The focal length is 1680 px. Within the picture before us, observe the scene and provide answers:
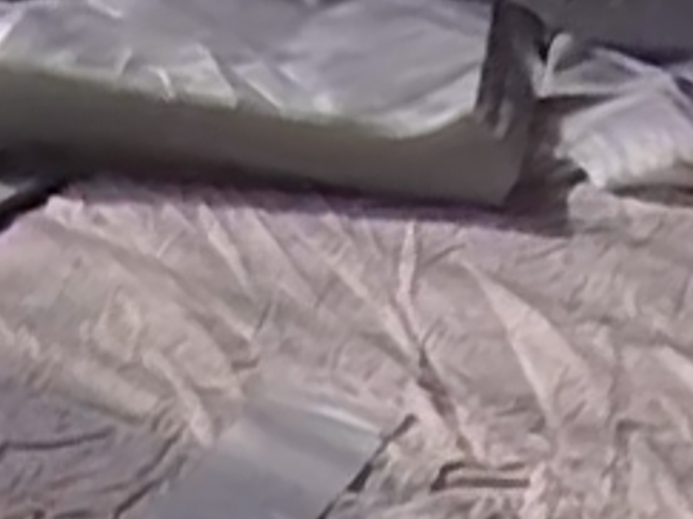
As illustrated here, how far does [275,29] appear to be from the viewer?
1.056 metres

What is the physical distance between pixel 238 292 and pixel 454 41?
0.868 ft

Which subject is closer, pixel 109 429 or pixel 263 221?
pixel 109 429

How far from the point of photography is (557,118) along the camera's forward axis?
105.9cm

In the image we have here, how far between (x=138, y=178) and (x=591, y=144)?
0.895 ft

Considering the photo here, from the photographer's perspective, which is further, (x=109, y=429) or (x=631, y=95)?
(x=631, y=95)

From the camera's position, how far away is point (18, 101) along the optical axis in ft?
3.209

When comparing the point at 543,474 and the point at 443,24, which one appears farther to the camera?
the point at 443,24

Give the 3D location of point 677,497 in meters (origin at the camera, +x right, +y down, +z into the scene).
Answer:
(0.136, 0.099, 0.709)

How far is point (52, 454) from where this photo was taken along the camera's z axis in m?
0.718

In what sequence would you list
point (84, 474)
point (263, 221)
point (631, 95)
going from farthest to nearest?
1. point (631, 95)
2. point (263, 221)
3. point (84, 474)

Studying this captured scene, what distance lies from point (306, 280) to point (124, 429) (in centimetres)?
17.5

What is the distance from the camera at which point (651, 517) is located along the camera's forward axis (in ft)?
2.275

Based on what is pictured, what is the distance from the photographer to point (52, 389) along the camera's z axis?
0.764m

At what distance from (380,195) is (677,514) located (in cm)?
31.6

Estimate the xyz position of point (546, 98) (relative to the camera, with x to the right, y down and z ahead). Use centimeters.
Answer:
(12.3, -10.0, 106.5)

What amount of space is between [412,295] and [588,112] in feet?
0.796

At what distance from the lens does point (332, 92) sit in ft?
3.212

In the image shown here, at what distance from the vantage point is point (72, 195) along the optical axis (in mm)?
954

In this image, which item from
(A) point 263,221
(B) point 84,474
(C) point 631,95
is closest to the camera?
(B) point 84,474

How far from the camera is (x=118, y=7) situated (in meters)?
1.052

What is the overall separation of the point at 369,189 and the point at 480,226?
0.217 feet

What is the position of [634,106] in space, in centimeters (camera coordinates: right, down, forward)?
(17.2, -9.1, 103.4)
